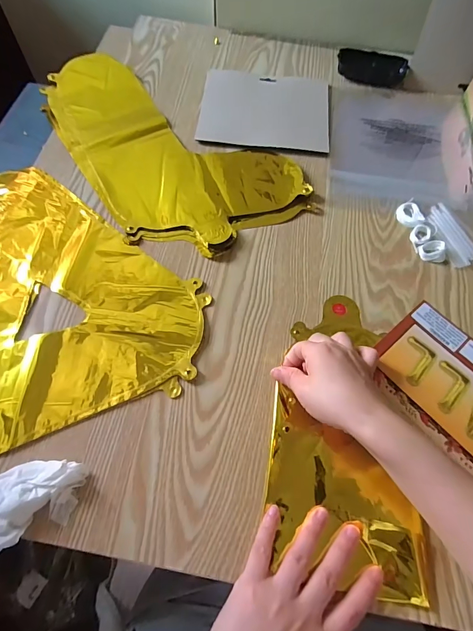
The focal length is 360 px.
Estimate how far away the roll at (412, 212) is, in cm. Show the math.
Opposite edges: (401, 204), (415, 226)
Real span ≈ 3.4 cm
Span in pixels = √((415 − 401)² + (226 − 204)²) = 26 px
Depth = focal length × real span ÷ span in pixels = 360 × 3.4 ÷ 26 = 47.1 cm
